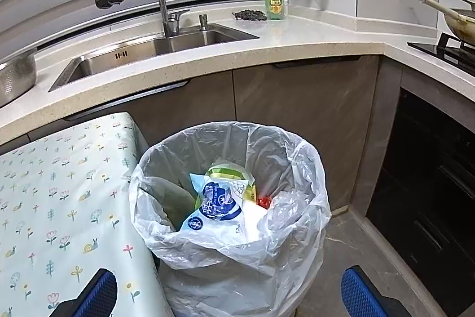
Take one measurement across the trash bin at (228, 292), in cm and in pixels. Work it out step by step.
Physical size ≈ 20.1 cm
Edges: (161, 261), (325, 186)
Size in pixels = √((325 − 161)² + (261 − 186)²) = 180 px
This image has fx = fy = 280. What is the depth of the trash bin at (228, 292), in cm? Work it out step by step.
Depth = focal length × physical size / size in pixels = 280 × 20.1 / 180 = 31.3 cm
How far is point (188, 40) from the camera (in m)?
0.915
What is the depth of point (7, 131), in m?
0.470
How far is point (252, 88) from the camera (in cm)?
66.1
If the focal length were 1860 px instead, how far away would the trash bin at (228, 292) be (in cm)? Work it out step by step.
Depth = focal length × physical size / size in pixels = 1860 × 20.1 / 180 = 207.7 cm
